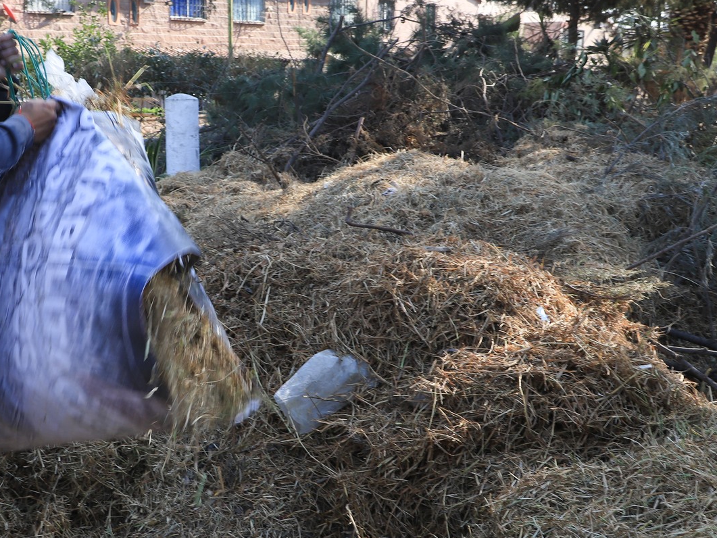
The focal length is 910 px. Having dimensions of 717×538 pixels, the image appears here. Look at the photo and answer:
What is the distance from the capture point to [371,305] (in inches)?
122

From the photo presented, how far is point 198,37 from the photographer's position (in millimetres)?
26097

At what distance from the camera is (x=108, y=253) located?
1.93m

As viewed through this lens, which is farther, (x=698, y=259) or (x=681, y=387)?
(x=698, y=259)

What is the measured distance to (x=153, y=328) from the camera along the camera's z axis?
1.97 m

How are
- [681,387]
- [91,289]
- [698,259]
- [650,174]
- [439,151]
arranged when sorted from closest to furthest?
1. [91,289]
2. [681,387]
3. [698,259]
4. [650,174]
5. [439,151]

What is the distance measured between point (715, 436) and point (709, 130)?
3.10 meters

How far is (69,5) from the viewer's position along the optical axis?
22.7 metres

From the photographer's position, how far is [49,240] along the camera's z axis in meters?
1.97

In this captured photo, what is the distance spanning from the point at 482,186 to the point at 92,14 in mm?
19476

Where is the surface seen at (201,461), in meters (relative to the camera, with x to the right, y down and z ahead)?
(-0.50, 0.61, 2.82)

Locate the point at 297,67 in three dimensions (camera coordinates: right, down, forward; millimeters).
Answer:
(-518, -1672, 7611)

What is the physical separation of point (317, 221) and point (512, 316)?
1436mm

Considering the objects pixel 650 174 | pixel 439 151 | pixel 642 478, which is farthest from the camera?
pixel 439 151

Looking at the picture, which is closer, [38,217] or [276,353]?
[38,217]

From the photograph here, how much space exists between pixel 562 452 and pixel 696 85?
628 centimetres

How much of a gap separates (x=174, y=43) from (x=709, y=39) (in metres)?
16.1

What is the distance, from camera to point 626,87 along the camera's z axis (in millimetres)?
7965

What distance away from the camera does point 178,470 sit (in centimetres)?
280

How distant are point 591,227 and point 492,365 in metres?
1.49

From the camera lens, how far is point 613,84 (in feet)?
23.3

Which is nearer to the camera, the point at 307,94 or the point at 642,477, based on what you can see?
the point at 642,477

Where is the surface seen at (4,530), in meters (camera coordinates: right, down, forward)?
(-1.04, 0.77, 2.55)
